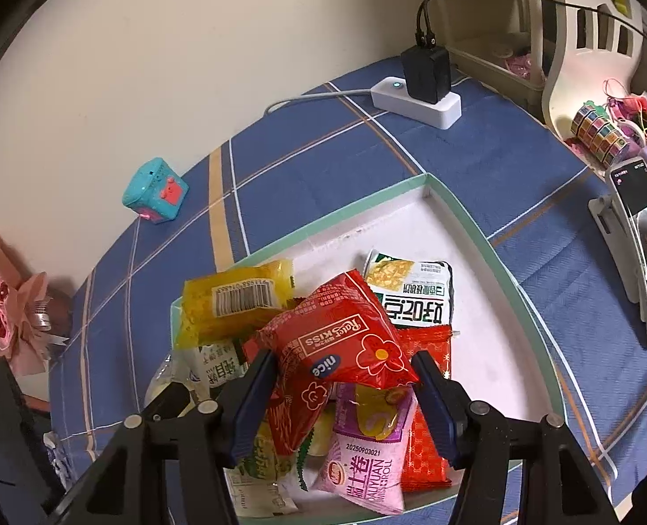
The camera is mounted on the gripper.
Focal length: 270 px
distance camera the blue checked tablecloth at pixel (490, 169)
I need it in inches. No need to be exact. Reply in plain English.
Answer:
In this image, the depth of the blue checked tablecloth at pixel (490, 169) is roughly 9 inches.
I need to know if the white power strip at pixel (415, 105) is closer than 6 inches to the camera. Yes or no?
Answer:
No.
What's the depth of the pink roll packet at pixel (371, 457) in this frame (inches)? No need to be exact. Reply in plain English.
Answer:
The pink roll packet at pixel (371, 457) is at a depth of 4 inches.
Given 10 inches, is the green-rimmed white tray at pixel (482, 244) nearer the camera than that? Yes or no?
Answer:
Yes.
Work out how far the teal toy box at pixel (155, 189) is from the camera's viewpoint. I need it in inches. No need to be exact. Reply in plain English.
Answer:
Along the camera's viewing axis, the teal toy box at pixel (155, 189) is 13 inches out.
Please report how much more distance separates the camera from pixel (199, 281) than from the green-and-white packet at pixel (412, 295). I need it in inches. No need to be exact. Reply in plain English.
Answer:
How much farther pixel (199, 281) is than the green-and-white packet at pixel (412, 295) from the camera: 1 inch.
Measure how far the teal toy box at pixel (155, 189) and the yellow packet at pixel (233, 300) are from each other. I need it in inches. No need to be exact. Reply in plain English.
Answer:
Straight-line distance, the teal toy box at pixel (155, 189) to the yellow packet at pixel (233, 300): 11 inches.
